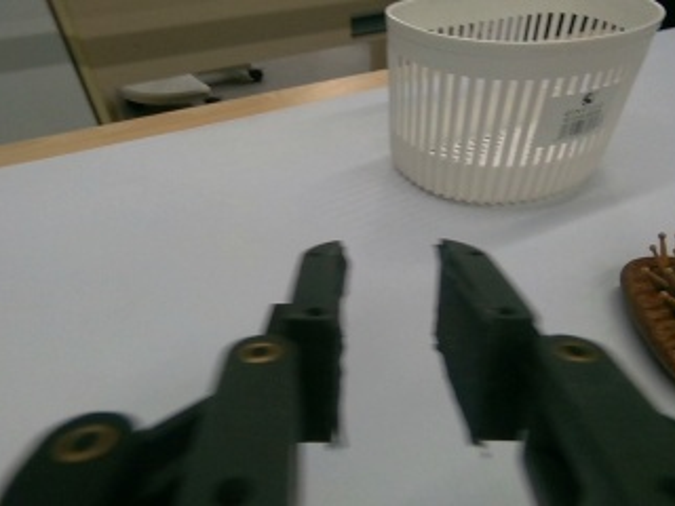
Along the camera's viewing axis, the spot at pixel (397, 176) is 32.2 cm out.
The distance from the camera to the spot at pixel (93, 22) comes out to 119.0 cm.
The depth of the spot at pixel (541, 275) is 24.1 cm.
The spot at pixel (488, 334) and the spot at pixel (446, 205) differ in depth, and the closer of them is the spot at pixel (488, 334).
